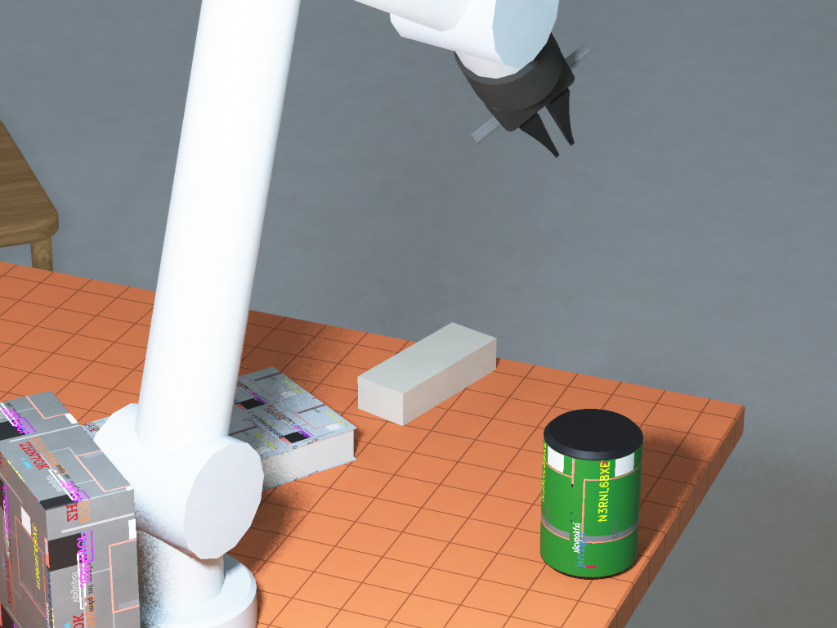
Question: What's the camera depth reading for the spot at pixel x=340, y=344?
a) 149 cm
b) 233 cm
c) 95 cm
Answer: b

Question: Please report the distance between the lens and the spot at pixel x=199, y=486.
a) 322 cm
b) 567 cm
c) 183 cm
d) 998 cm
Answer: c

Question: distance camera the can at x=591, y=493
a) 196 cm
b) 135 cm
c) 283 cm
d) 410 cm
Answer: a

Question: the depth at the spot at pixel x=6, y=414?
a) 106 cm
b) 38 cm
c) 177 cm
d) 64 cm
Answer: c

